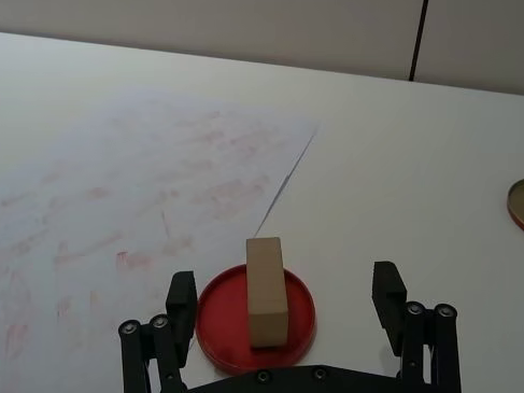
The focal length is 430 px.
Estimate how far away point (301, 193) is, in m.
0.31
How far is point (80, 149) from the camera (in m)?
0.36
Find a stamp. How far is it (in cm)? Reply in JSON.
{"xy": [267, 289], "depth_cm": 20.8}
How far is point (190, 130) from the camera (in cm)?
37.0
